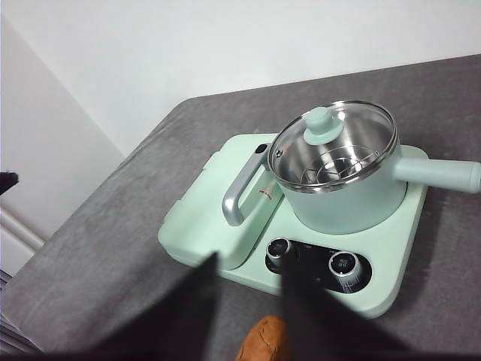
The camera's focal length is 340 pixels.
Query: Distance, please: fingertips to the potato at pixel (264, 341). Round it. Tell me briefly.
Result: The potato at pixel (264, 341) sits 30 cm from the gripper's fingertips.
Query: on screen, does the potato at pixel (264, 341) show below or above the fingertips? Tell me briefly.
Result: In the image, the potato at pixel (264, 341) is below the fingertips.
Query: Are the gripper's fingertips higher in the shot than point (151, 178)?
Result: No.
